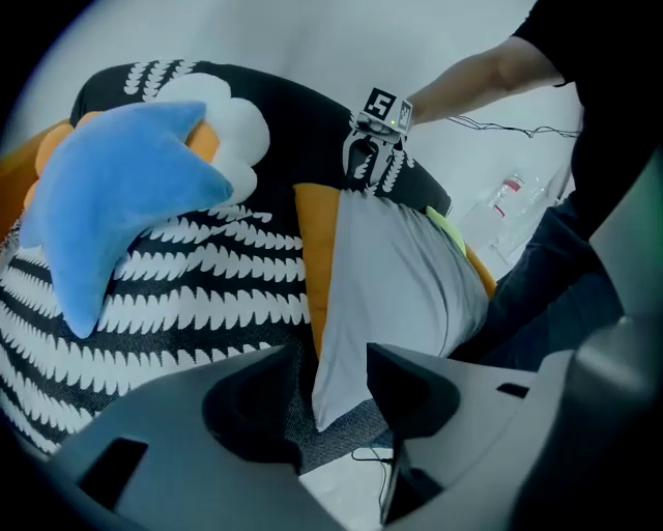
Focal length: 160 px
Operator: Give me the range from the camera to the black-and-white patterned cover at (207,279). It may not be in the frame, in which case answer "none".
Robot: 15.3 cm
